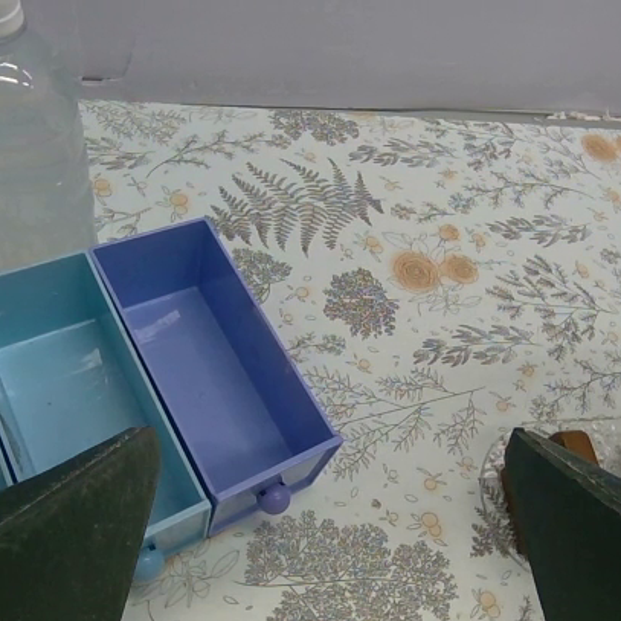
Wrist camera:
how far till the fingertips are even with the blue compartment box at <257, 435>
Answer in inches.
about 5.2in
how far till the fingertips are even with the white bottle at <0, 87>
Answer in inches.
about 7.0in
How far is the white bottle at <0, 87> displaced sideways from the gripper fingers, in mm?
left: 147mm
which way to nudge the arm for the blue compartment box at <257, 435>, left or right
left
